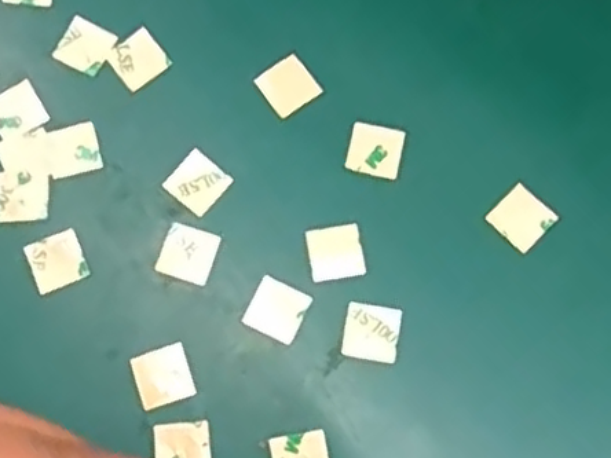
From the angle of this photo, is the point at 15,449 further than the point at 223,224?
No

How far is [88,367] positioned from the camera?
0.246 meters

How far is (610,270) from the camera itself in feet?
0.847

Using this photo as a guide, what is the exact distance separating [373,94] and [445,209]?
0.041m

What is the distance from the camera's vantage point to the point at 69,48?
26.9 centimetres

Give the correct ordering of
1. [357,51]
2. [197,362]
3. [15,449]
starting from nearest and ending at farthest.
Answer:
[15,449] → [197,362] → [357,51]

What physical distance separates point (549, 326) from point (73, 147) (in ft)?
0.487

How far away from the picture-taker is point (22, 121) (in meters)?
0.263

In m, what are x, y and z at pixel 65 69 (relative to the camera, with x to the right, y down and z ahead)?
(-0.074, -0.049, 0.269)

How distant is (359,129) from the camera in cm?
26.6

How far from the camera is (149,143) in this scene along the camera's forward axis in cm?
26.4

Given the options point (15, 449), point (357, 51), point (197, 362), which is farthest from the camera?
point (357, 51)

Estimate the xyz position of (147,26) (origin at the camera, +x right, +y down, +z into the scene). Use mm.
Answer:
(-49, -63, 272)

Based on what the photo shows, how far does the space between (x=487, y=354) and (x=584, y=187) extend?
5.8 centimetres

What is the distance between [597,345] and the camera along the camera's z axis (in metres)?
0.254

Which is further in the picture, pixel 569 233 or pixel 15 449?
pixel 569 233

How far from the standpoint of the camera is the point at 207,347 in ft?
0.818

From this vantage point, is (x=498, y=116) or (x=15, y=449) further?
(x=498, y=116)

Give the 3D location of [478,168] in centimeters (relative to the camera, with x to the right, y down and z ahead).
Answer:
(5.1, -1.8, 26.6)

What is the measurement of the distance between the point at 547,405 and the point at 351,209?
0.078 meters

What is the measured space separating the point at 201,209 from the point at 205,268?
18 mm

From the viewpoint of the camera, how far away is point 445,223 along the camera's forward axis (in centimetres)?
26.2
